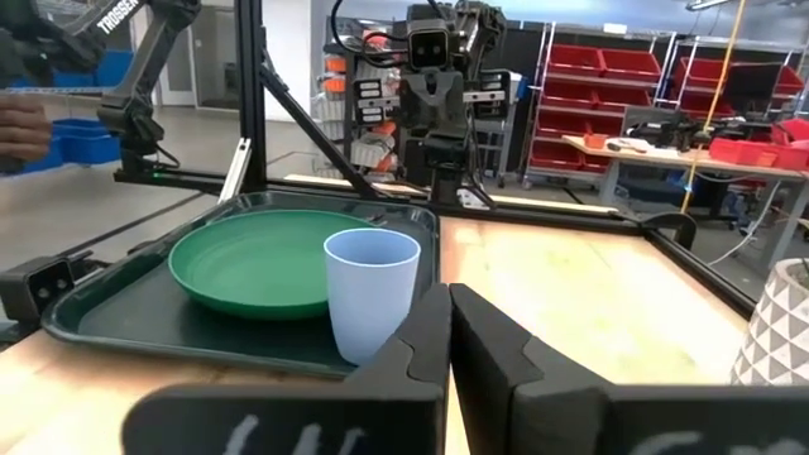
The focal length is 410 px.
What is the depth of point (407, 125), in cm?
47.7
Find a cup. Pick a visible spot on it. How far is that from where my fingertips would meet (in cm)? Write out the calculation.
Where the fingertips would meet: at (445, 298), depth ≈ 10.9 cm
Cup: at (369, 293), depth ≈ 31.3 cm
Forward = object depth − fingertip depth = 31.3 − 10.9 = 20.4 cm
Right of the fingertips ≈ -3.8 cm
Down from the fingertips ≈ 3.1 cm
Distance = √(forward² + right² + down²) = √(20.4² + (-3.8)² + 3.1²) = 21.0 cm
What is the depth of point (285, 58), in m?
4.70
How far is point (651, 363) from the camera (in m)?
0.39
